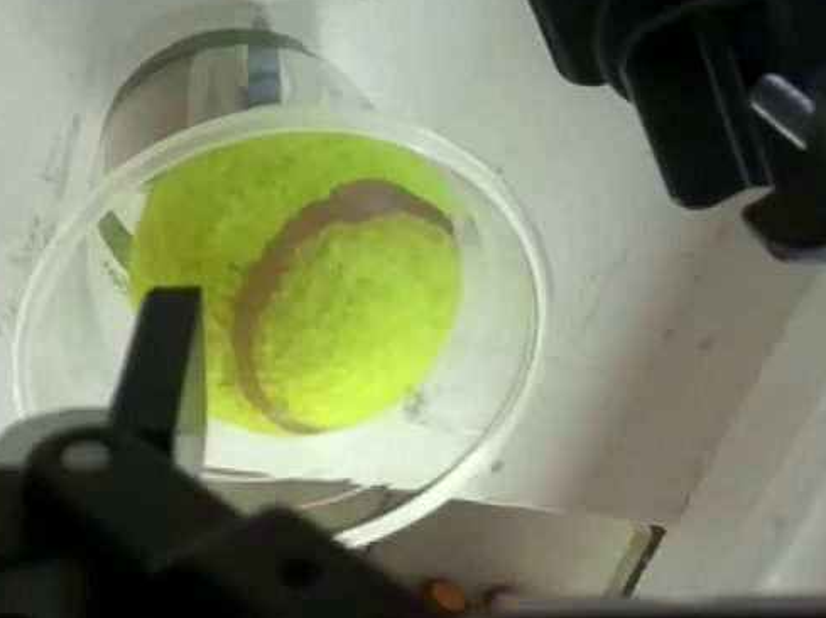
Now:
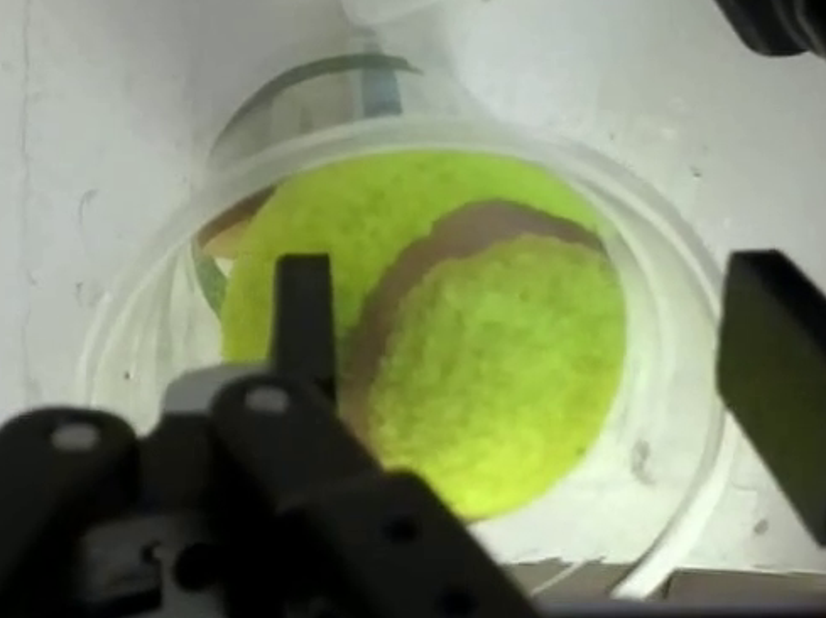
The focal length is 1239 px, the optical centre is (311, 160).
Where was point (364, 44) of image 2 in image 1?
[253, 18]
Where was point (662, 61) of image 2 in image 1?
[490, 73]
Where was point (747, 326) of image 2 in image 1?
on the gripper
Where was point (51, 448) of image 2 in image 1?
on the gripper
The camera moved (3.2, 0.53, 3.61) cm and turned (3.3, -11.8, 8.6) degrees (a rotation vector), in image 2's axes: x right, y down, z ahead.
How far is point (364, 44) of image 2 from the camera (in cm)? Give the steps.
Same point in image 1: (253, 18)
Lens distortion: small
Without the rotation = (253, 18) rotated by (-3.3, 11.8, -8.6) degrees = (493, 80)
Parallax in x = 493 - 364 = 129 px
Pixels from centre = 493 - 311 = 182 px
Depth = (focal length · move right - pixels from centre · move ahead) / parallax = (1239 · 3.2 - 182 · 3.61) / 129 = (3964.8 - 657.02) / 129 = 3307.78 / 129 = 25.6 cm
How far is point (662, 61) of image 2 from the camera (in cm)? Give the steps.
Same point in image 1: (490, 73)
Lens distortion: small
Without the rotation = (490, 73) rotated by (-3.3, 11.8, -8.6) degrees = (750, 95)
Parallax in x = 750 - 662 = 88 px
Pixels from centre = 750 - 311 = 439 px
Depth = (focal length · move right - pixels from centre · move ahead) / parallax = (1239 · 3.2 - 439 · 3.61) / 88 = (3964.8 - 1584.79) / 88 = 2380.01 / 88 = 27.0 cm
